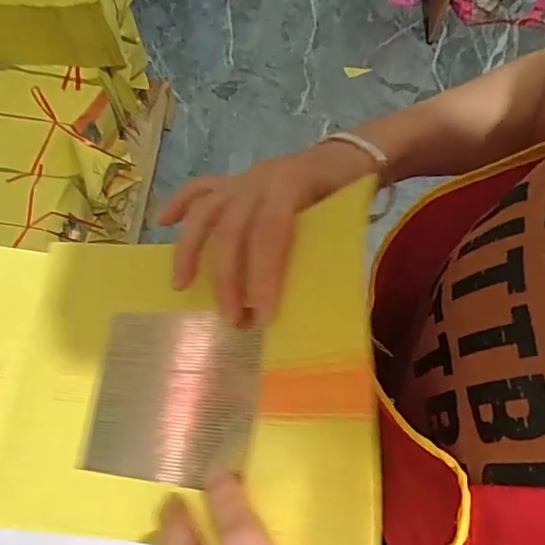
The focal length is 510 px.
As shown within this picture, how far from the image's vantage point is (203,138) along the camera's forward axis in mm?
1597

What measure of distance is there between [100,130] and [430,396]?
1.128m

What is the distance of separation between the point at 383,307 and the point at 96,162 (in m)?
0.896

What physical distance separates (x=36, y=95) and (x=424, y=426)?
113.0cm

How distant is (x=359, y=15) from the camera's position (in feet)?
6.012

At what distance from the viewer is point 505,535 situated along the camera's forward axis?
0.162 m

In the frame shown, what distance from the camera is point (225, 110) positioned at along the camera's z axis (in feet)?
5.355

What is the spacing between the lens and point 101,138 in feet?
3.898

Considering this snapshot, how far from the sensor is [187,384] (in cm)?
26.2

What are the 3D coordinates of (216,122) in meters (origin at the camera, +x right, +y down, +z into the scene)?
(-0.177, -0.472, 1.621)

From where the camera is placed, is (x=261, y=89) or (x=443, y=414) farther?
(x=261, y=89)

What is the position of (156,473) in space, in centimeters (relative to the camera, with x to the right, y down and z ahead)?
(-5.9, 10.2, 25.2)

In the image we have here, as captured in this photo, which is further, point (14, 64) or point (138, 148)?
point (138, 148)

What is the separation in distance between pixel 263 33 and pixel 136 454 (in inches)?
68.27

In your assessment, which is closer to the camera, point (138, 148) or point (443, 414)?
point (443, 414)

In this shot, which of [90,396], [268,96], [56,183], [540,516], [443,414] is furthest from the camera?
[268,96]

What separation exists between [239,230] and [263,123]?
4.751 feet

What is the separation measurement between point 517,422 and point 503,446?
10 millimetres

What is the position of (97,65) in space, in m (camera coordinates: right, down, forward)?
(-0.381, -0.448, 1.121)

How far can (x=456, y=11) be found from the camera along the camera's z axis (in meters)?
1.803

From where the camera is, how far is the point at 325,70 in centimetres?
171.9

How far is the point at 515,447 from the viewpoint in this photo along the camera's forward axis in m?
0.166

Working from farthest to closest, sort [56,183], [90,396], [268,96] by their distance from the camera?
[268,96] > [56,183] > [90,396]
